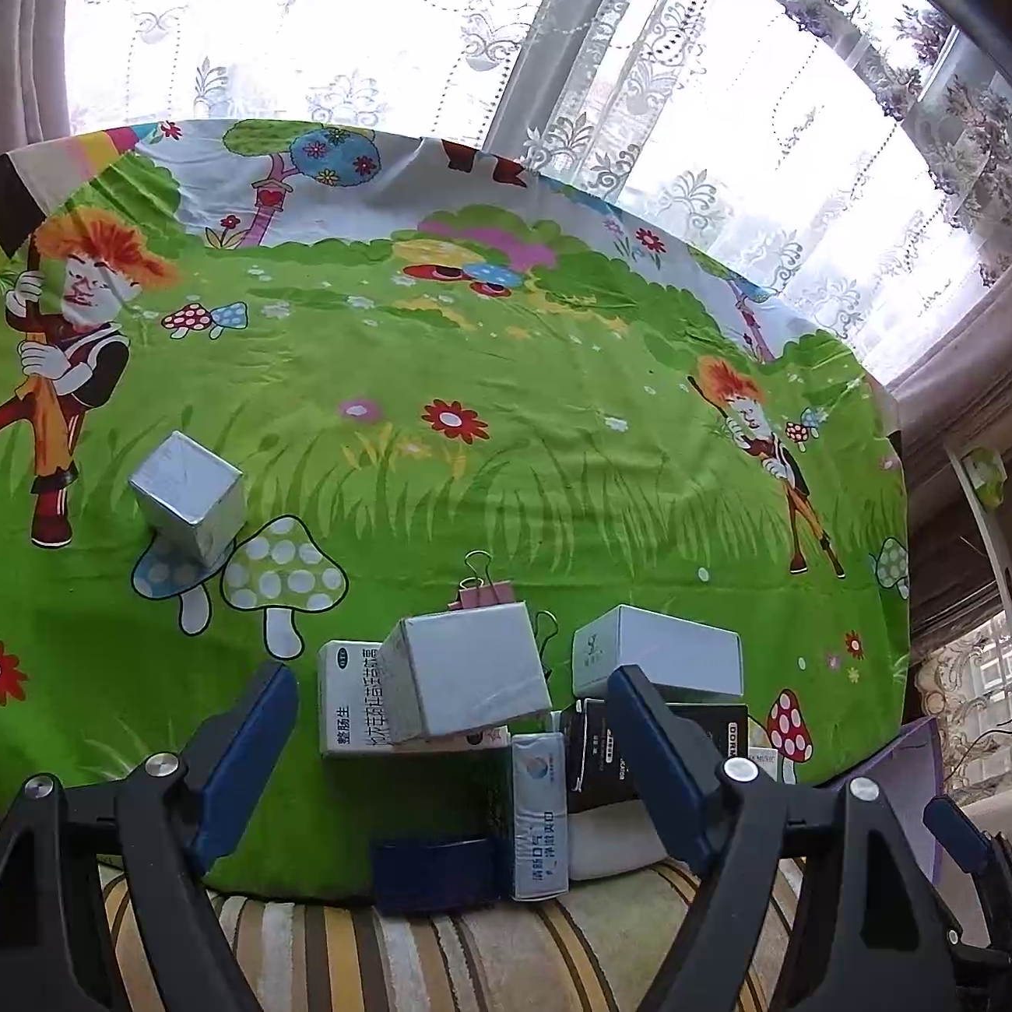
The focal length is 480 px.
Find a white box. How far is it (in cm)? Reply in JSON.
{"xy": [455, 672], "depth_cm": 12.7}
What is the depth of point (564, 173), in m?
0.462
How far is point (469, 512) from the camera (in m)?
0.257
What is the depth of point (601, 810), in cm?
17.3
